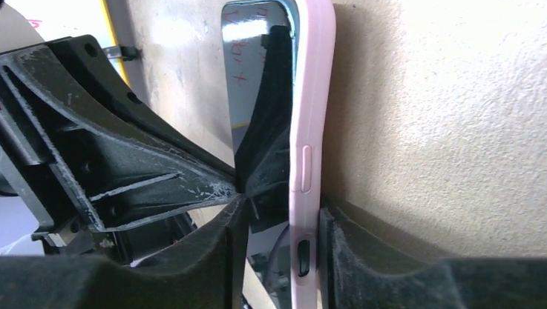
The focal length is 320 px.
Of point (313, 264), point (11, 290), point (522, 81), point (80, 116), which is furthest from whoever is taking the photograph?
point (80, 116)

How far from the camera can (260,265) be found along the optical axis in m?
0.158

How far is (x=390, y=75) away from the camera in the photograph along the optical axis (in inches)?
4.02

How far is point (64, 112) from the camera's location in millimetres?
150

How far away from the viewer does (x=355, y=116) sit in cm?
12.0

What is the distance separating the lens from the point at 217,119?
0.792 feet

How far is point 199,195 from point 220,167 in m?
0.020

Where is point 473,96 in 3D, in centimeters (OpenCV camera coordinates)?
(5.2, -1.5, 8.2)

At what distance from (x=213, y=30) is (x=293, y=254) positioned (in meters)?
0.151

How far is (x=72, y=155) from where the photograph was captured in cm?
16.5

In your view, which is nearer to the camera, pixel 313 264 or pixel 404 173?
pixel 404 173

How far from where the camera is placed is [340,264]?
69mm

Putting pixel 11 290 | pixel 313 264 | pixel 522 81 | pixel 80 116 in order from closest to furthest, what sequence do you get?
1. pixel 11 290
2. pixel 522 81
3. pixel 313 264
4. pixel 80 116

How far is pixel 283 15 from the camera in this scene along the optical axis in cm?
10.5

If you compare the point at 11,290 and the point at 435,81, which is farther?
the point at 435,81

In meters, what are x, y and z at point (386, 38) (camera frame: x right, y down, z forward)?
(0.035, -0.036, 0.101)

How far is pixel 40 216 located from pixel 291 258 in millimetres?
135

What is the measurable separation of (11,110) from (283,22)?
0.129 meters

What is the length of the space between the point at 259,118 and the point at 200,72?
0.133 m

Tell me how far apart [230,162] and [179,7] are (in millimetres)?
124

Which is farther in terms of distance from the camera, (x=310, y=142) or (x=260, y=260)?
(x=260, y=260)

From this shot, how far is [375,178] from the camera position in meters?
0.118

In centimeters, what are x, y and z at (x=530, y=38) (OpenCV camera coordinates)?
(5.6, -2.5, 6.9)
